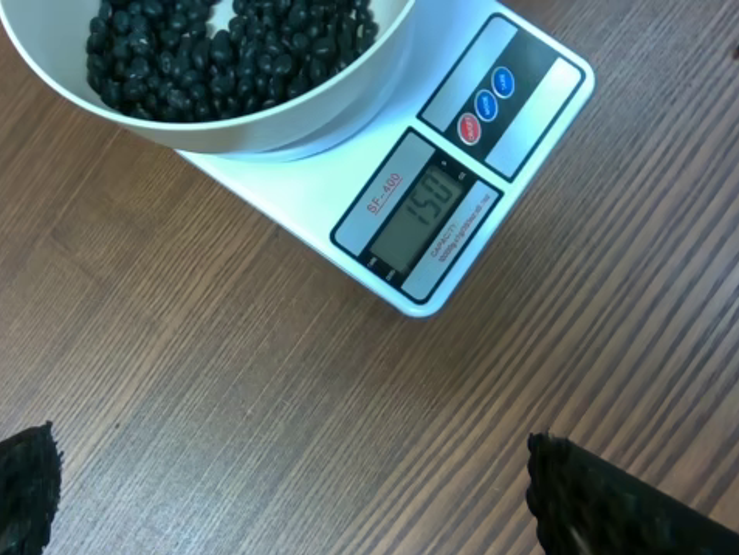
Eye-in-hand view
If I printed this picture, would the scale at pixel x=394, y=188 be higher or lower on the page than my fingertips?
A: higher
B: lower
A
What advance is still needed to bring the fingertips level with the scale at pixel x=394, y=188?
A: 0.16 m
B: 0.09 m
A
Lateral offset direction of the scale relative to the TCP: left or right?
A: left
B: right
B
